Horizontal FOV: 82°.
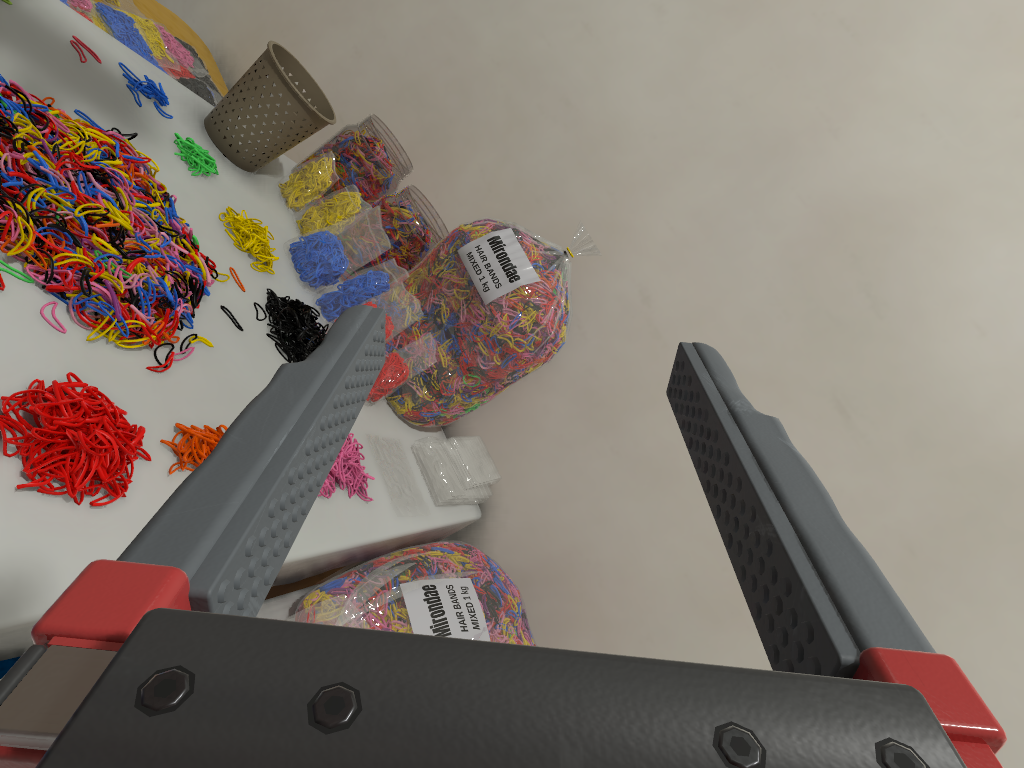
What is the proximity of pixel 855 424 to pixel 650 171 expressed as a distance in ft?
1.340

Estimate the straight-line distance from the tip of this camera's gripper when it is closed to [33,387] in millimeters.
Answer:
335

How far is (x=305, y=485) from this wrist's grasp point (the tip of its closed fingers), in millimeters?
79

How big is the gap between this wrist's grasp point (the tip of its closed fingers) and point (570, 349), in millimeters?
644

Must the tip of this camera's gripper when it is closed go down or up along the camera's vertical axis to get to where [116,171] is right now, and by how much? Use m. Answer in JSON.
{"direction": "up", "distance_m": 0.159}

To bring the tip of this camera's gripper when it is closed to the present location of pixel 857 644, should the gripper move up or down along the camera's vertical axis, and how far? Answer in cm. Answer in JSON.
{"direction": "down", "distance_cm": 4.4}

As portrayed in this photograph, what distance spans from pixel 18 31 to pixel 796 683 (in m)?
0.717

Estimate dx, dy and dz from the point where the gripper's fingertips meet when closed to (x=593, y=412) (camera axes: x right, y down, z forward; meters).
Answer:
(0.103, 0.047, 0.617)

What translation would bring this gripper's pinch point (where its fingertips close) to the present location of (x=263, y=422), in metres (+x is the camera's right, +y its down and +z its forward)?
(-0.050, 0.016, -0.060)

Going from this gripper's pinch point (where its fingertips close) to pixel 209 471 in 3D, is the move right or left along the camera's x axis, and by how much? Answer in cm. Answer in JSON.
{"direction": "left", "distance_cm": 5.3}

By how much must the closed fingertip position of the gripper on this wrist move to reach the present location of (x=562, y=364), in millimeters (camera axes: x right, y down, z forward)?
(64, -17, 640)

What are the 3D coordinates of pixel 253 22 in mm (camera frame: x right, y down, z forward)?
(-474, -663, 1090)

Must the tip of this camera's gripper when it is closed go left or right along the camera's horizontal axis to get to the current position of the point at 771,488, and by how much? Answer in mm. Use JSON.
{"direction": "right", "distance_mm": 42}

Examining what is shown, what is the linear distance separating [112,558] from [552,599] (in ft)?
1.805

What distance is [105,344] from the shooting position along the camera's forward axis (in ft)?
1.348

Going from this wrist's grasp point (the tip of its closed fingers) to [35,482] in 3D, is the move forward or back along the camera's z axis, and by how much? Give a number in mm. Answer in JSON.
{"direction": "forward", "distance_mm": 149}

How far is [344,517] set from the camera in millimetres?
540

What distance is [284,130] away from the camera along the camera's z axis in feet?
2.308

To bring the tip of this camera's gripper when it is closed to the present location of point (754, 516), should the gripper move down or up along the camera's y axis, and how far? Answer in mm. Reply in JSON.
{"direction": "down", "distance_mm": 33}

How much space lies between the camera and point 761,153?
2.465 feet
